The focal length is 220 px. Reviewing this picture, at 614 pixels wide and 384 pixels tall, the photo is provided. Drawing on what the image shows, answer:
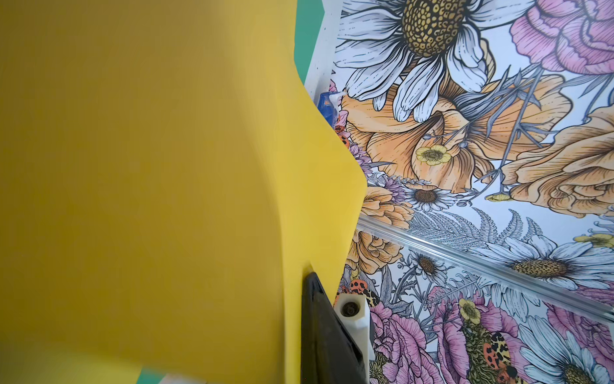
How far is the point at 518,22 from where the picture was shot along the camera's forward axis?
0.903 ft

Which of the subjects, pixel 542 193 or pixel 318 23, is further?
pixel 542 193

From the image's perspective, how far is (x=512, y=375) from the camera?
61.0 cm

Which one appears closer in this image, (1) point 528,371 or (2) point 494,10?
(2) point 494,10

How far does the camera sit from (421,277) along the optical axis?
2.340 feet

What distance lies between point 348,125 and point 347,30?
7.02 inches

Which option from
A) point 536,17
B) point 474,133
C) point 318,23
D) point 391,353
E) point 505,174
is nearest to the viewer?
point 318,23

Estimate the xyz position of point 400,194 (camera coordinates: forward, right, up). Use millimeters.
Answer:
(615, 254, -6)

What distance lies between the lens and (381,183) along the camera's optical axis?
606 mm

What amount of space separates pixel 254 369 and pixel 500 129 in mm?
496

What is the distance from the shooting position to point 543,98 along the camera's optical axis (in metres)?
0.330

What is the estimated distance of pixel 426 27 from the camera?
12.17 inches

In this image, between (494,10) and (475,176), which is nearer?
(494,10)

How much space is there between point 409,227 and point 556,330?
1.563ft

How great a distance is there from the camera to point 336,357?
0.211 feet

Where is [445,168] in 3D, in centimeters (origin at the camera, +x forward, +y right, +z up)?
(49.0, 30.3, 4.8)

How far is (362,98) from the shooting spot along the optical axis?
1.402 ft

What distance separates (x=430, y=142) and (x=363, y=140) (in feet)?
0.441

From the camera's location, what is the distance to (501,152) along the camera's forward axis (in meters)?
0.418

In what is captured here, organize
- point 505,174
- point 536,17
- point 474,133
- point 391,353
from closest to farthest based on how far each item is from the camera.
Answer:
point 536,17 < point 474,133 < point 505,174 < point 391,353

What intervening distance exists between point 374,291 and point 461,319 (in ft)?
0.833

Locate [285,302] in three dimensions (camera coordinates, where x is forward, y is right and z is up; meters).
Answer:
(0.067, -0.007, -0.031)

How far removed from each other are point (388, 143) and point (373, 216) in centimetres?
32.0
